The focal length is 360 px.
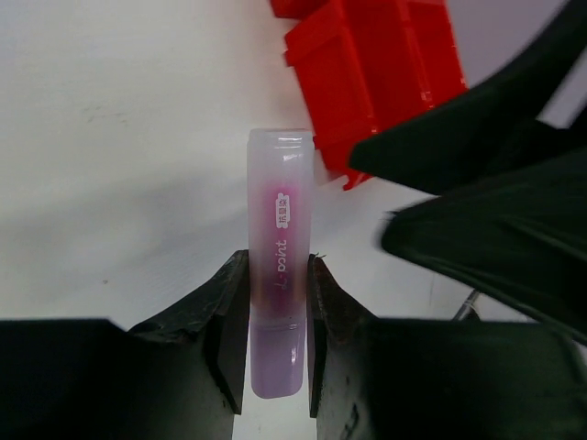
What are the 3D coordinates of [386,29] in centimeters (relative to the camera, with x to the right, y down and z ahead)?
(10.2, -21.2, 39.2)

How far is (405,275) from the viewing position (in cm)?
47.0

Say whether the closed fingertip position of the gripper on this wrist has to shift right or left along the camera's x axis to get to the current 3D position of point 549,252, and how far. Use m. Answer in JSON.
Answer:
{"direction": "right", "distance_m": 0.085}

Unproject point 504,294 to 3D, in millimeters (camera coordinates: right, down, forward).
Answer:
(66, 22, 112)

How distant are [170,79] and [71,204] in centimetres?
12.3

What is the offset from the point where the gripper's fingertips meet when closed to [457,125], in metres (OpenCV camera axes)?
(0.081, -0.061, 0.014)

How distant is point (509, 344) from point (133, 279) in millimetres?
254

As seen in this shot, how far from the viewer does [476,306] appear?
0.593 meters

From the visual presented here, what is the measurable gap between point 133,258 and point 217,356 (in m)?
0.194

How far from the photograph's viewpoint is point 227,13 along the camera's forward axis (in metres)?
0.327

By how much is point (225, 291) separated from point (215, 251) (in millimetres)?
196

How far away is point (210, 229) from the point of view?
0.956 ft

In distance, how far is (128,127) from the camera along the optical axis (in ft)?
0.844

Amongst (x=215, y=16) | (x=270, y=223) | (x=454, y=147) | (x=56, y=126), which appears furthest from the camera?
(x=215, y=16)

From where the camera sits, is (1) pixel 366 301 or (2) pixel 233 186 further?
(1) pixel 366 301

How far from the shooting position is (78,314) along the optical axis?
22.4cm

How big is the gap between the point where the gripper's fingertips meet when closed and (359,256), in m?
0.274

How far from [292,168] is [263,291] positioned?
4.8 centimetres

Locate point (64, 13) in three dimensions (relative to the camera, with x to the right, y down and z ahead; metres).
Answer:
(-0.153, -0.140, 0.238)

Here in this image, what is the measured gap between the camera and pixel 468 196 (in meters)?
0.104

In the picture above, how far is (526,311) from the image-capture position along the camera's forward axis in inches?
4.39

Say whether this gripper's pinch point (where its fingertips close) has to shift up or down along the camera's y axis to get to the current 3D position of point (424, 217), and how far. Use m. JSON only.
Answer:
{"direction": "up", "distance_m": 0.018}

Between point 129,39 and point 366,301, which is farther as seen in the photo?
point 366,301

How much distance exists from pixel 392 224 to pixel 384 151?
71mm

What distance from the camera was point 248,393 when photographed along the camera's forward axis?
297 millimetres

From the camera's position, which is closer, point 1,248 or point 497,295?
point 497,295

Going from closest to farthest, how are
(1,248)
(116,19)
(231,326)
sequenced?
(231,326), (1,248), (116,19)
